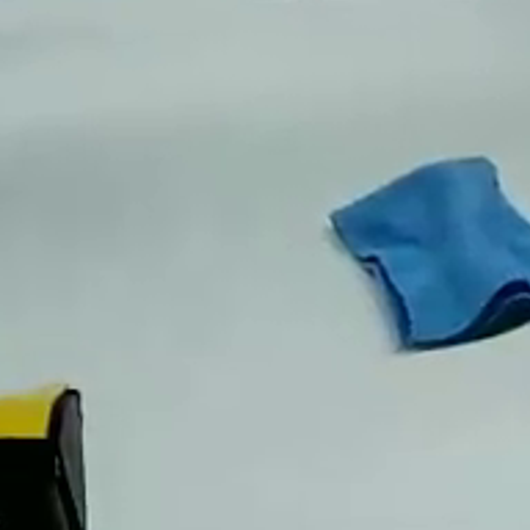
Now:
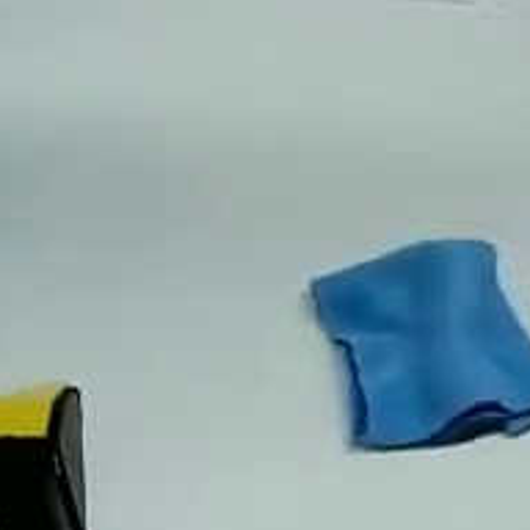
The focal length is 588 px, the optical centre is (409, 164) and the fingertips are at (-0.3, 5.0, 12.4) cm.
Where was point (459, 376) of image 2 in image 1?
[483, 267]
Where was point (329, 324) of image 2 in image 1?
[354, 246]
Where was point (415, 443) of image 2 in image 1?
[454, 337]
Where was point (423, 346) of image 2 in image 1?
[444, 248]
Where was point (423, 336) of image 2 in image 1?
[442, 240]
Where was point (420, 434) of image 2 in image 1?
[458, 326]
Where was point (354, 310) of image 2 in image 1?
[376, 231]
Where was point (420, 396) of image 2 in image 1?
[453, 291]
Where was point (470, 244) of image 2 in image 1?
[468, 161]
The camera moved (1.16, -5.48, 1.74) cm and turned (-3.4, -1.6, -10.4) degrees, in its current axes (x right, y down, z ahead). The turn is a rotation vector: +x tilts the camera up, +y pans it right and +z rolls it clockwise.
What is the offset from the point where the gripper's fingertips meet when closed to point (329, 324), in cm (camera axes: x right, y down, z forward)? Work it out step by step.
Match in image 1: (354, 246)
Lens distortion: small
Corrected for the turn = (354, 246) rotated by (3.4, 1.6, 10.4) degrees = (360, 201)
Parallax in y = 201 - 324 = -123 px
Pixels from centre = 201 - 164 = 37 px
Depth = (focal length * move down - pixels from centre * move ahead) / parallax = (588 * (-5.48) - 37 * 1.74) / (-123) = (-3222.24 - 64.38) / (-123) = -3286.62 / (-123) = 26.7 cm
Right of the camera ≈ -3.7 cm
Down from the camera ≈ 7.5 cm
From the fingertips = (right, down, depth) - fingertips = (-3.7, 7.5, 26.7) - (-0.3, 5.0, 12.4) = (-3.4, 2.5, 14.3) cm
If I closed now, would that point be between the fingertips? no
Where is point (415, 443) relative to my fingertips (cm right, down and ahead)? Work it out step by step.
Match in image 1: (454, 337)
Lens distortion: too large to triangulate
Depth by eye ≈ 22.7 cm
Right of the camera ≈ 0.3 cm
Down from the camera ≈ 11.7 cm
From the fingertips = (right, down, depth) - fingertips = (0.3, 11.7, 22.7) - (-0.3, 5.0, 12.4) = (0.6, 6.7, 10.3) cm
If I closed now, would that point be between the fingertips? no
